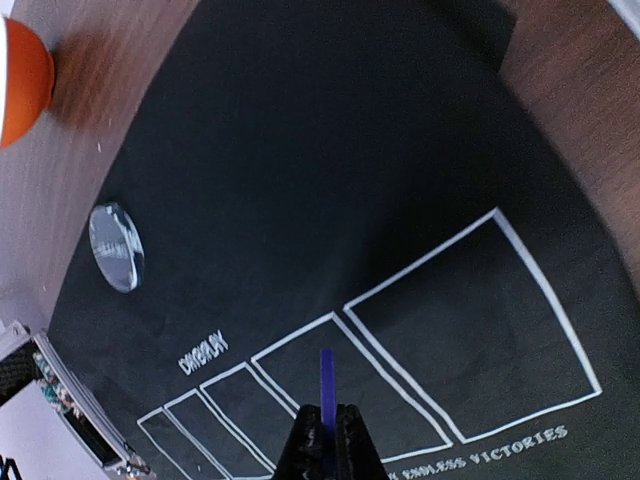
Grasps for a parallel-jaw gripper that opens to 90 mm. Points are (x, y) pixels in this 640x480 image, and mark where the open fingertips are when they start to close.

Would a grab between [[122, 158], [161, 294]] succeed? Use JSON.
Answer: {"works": false, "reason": "misses"}

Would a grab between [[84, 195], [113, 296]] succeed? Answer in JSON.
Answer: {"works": false, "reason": "slips"}

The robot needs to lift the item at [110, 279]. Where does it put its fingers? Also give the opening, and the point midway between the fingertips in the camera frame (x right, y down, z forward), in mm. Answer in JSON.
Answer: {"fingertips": [[97, 190], [139, 302]], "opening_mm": 83, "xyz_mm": [-142, 6, 202]}

